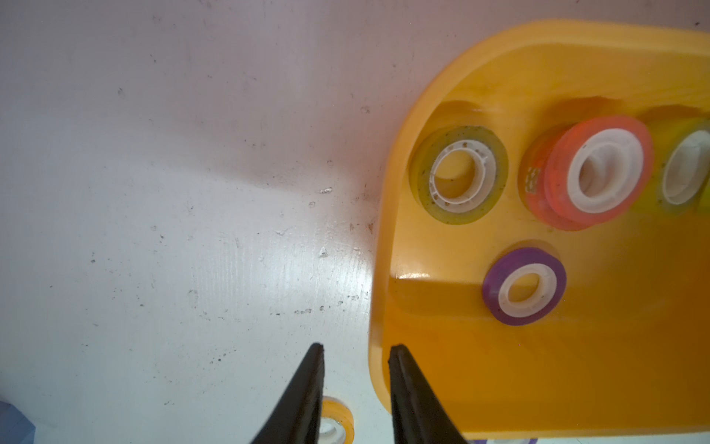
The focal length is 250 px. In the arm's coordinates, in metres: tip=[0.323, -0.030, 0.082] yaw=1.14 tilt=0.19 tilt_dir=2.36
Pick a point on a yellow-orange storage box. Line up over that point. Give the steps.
Yellow-orange storage box: at (377, 307)
Going straight down, the gripper lands at: (347, 268)
Gap right in the image ≈ 0.010 m
Gap up in the image ≈ 0.018 m (measured parallel to the ground, though from here the point appears below the landing spot)
Image right, in the arm's axes = (cos(yaw), sin(yaw)) = (cos(1.14), sin(1.14)) = (0.418, 0.909)
Image up, in the arm's axes = (-sin(yaw), cos(yaw)) = (-0.909, 0.418)
Move = gap right · image right + gap up · image up = 0.010 · (0.418, 0.909) + 0.018 · (-0.909, 0.418) = (-0.012, 0.017) m
Target = tip + move = (0.323, -0.030) + (-0.012, 0.017) = (0.311, -0.013) m
Length of the move = √((-0.012)² + 0.017²) = 0.021 m
Lined up to begin with (within 0.02 m)? 0.021 ≥ 0.02, so no
